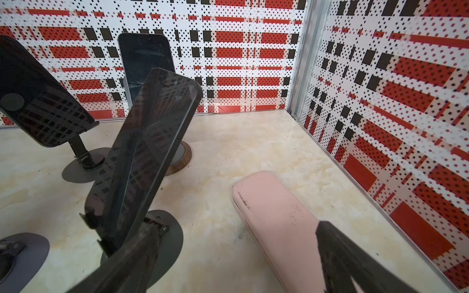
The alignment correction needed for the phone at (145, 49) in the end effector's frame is 14 centimeters to the left and 9 centimeters up.
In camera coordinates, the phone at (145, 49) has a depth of 25 centimeters.
